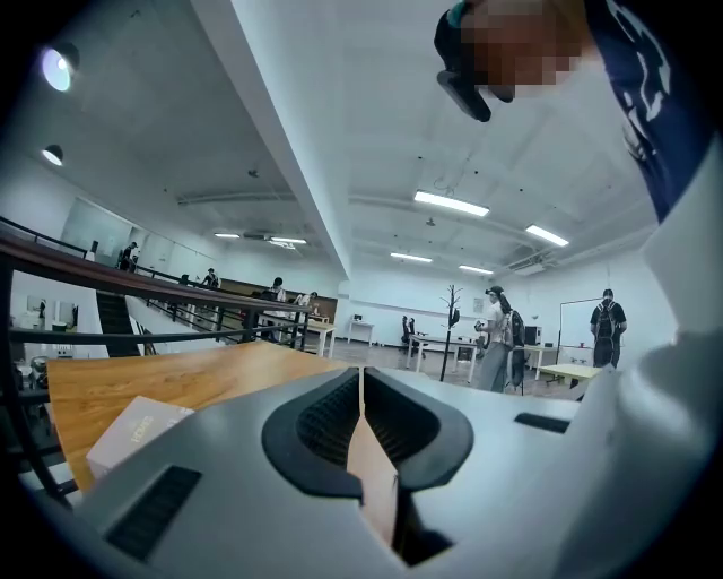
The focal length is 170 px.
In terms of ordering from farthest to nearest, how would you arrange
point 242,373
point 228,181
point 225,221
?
point 225,221 → point 228,181 → point 242,373

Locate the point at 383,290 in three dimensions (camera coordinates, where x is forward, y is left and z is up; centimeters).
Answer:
(570.7, -78.9, -12.2)

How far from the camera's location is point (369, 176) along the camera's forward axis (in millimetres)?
2995

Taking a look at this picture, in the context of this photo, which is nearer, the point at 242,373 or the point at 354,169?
the point at 242,373

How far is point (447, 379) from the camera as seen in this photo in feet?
9.869

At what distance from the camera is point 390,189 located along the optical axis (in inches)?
128.26

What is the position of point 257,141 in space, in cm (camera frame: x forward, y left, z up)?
(215.4, 177.5, 249.6)

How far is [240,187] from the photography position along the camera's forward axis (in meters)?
3.351

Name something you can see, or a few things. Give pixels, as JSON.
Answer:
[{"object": "round lamp", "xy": [57, 68]}]

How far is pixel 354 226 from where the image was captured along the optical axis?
4.773 m

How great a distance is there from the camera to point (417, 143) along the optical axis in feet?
6.992

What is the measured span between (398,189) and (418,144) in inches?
43.39

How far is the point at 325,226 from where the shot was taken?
2.332m

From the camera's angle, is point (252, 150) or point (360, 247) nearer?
point (252, 150)

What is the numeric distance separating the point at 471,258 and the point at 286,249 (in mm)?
6471

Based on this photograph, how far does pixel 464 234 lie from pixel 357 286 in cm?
364.6

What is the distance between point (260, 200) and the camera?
143.97 inches

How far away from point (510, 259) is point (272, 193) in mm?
7350
